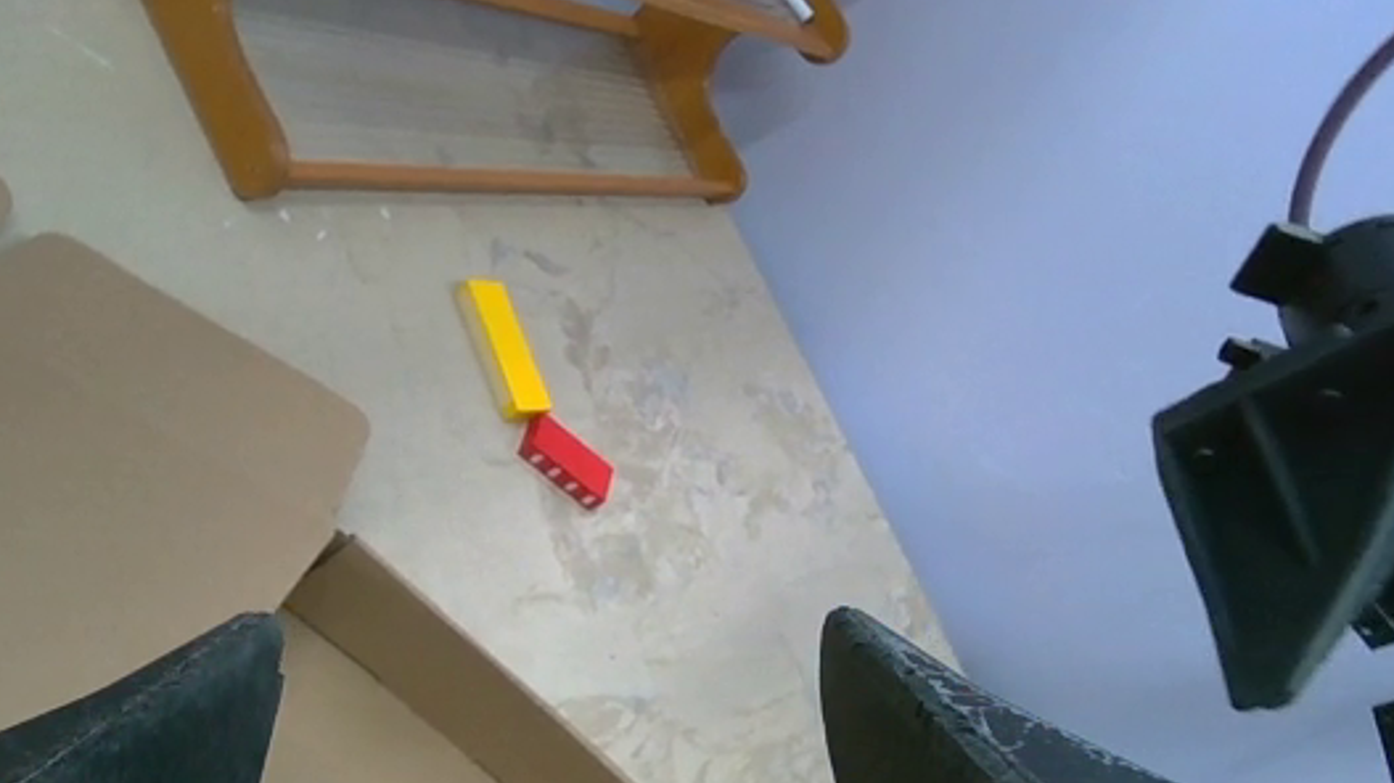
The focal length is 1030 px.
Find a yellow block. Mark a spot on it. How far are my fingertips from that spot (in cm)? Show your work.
Where the fingertips would meet: at (548, 637), depth: about 14.8 cm
Yellow block: at (519, 387), depth: about 59.5 cm
Forward = object depth - fingertip depth = 59.5 - 14.8 = 44.7 cm
Right of the fingertips: about -4.1 cm
Down from the fingertips: about -6.9 cm
Total distance = sqrt(forward^2 + right^2 + down^2) = sqrt(44.7^2 + (-4.1)^2 + (-6.9)^2) = 45.4 cm
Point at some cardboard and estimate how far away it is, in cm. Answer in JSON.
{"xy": [25, 474], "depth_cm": 36.3}
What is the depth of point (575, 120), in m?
0.801
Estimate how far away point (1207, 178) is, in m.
0.740
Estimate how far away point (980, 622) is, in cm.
88.7
